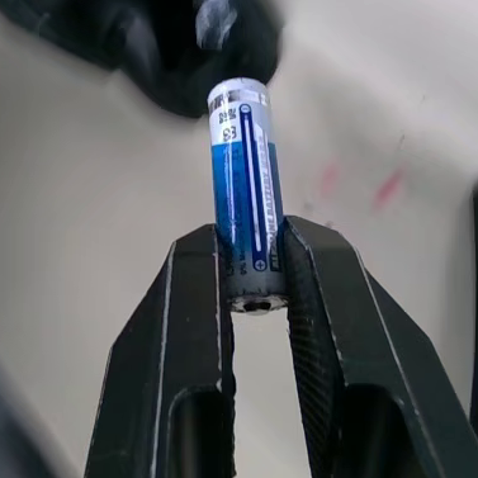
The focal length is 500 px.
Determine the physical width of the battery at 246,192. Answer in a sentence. The width across the battery at 246,192 works out to 1.3 cm.
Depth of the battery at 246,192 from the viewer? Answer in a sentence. From the viewpoint of this photo, the battery at 246,192 is 9.9 cm away.
